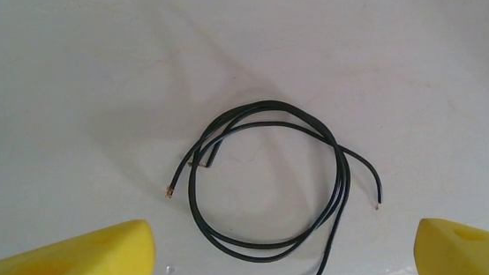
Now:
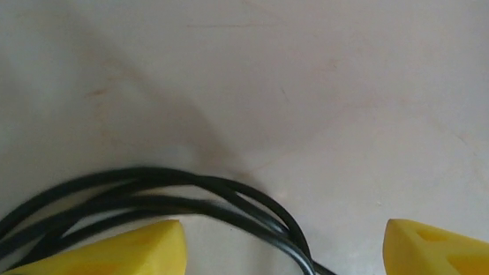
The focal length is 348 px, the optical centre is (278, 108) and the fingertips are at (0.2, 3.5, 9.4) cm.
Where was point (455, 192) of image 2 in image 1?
[441, 120]
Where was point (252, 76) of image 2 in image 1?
[292, 66]
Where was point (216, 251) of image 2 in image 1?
[292, 144]
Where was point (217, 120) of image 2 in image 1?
[281, 85]
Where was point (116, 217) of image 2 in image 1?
[248, 124]
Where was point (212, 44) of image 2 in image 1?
[273, 56]
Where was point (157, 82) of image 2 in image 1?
[255, 73]
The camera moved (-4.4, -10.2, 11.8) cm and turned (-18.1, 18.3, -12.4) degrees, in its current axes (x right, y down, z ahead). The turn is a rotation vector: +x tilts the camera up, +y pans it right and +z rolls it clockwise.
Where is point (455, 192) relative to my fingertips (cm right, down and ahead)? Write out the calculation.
Match in image 1: (441, 120)
Lens distortion: small
Without the rotation = (441, 120) rotated by (18.1, -18.3, 12.4) degrees = (328, 33)
Shift in y = 33 - 192 = -159 px
Pixels from centre = 33 - 108 = -75 px
Depth = (focal length × move down - pixels from centre × move ahead) / shift = (348 × (-10.2) - (-75) × 11.8) / (-159) = (-3549.6 - (-885)) / (-159) = -2664.6 / (-159) = 16.8 cm
Right of the camera = (x - centre x) × depth / focal length = (455 - 278) × 16.8 / 348 = 8.5 cm
Down from the camera = (y - centre y) × depth / focal length = (192 - 108) × 16.8 / 348 = 4.1 cm
From the fingertips = (right, down, depth) - fingertips = (8.5, 4.1, 16.8) - (0.2, 3.5, 9.4) = (8.3, 0.6, 7.4) cm
Would closing now pinch that exact spot? no
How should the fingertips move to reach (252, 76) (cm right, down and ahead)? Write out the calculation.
Match in image 1: (292, 66)
Lens distortion: small
Without the rotation = (292, 66) rotated by (18.1, -18.3, 12.4) degrees = (197, -67)
Shift in y = -67 - 76 = -143 px
Pixels from centre = -67 - 108 = -175 px
Depth = (focal length × move down - pixels from centre × move ahead) / shift = (348 × (-10.2) - (-175) × 11.8) / (-143) = (-3549.6 - (-2065)) / (-143) = -1484.6 / (-143) = 10.4 cm
Right of the camera = (x - centre x) × depth / focal length = (252 - 278) × 10.4 / 348 = -0.8 cm
Down from the camera = (y - centre y) × depth / focal length = (76 - 108) × 10.4 / 348 = -1.0 cm
From the fingertips = (right, down, depth) - fingertips = (-0.8, -1.0, 10.4) - (0.2, 3.5, 9.4) = (-1.0, -4.5, 1.0) cm
Would closing now pinch that exact spot? no
